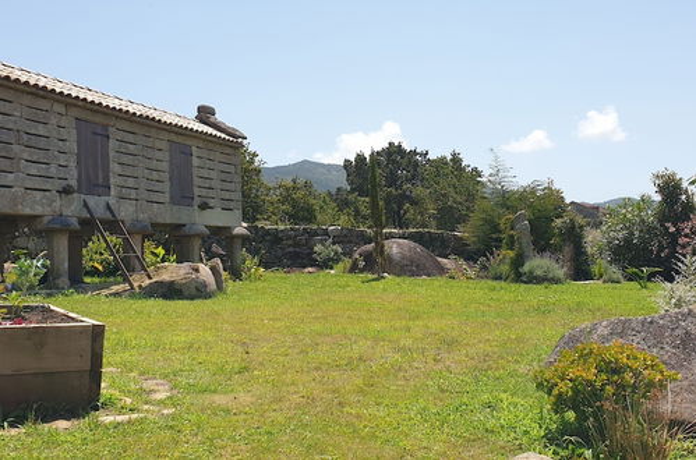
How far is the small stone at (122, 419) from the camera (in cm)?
503.7
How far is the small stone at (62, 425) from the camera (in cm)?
489.8
